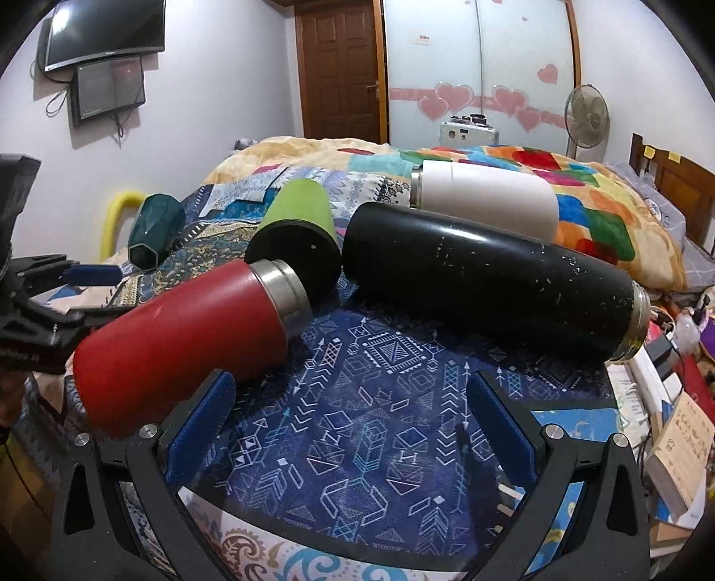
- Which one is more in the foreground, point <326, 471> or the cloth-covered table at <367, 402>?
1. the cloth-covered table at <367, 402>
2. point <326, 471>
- 2. point <326, 471>
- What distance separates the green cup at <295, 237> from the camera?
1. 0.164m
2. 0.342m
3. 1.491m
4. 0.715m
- 1. 0.164m
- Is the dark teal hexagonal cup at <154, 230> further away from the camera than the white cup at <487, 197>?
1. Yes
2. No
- 1. Yes
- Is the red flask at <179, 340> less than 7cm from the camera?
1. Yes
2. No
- 2. No
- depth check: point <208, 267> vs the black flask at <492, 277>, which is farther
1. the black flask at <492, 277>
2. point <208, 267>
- 2. point <208, 267>
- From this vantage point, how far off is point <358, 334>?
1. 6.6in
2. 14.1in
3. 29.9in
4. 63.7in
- 1. 6.6in
